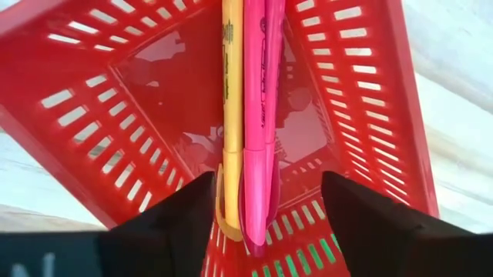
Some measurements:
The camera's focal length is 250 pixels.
Out of the red slotted plastic bin at (139, 131) and the yellow marker at (232, 100), the one positioned farther from the gripper's fingertips is the red slotted plastic bin.
Compared with the red slotted plastic bin at (139, 131), the pink marker at (258, 115) sits to the right in the photo.
